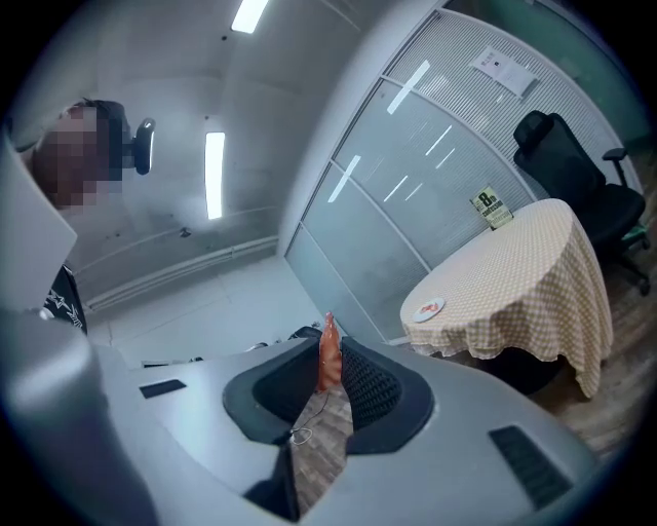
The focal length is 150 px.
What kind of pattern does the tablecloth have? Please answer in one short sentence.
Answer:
It has a small checked pattern in pale cream and tan.
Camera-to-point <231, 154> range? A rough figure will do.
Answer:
~6 feet
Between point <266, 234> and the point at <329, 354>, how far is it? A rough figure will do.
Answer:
~11 feet
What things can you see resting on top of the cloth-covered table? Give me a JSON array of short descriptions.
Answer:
["upright yellow-green card with a large dark character", "small white round item with red markings"]
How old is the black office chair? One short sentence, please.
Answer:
The photo can't tell us how old the chair is.
